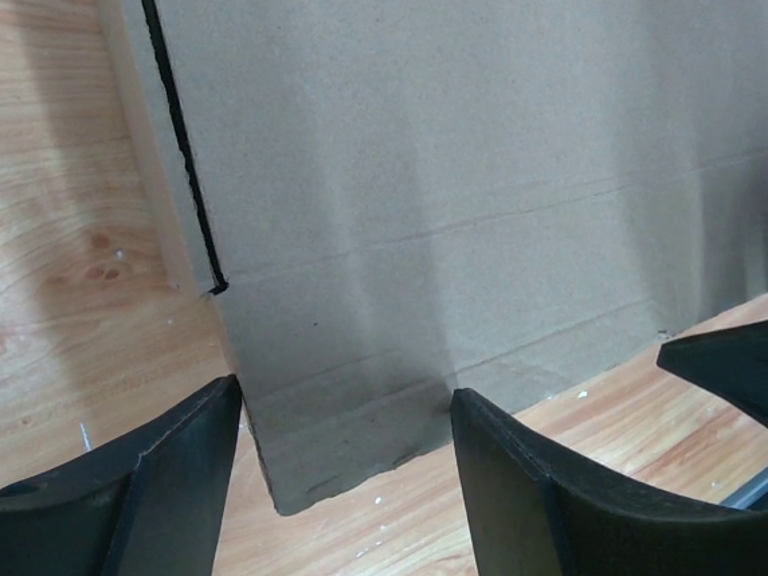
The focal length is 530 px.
The left-right offset of the box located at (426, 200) with respect to the end effector is 2.2 cm to the right.
Ignoring sideways offset, the box is ahead of the fingertips along the gripper's pointing direction by 3.9 cm.
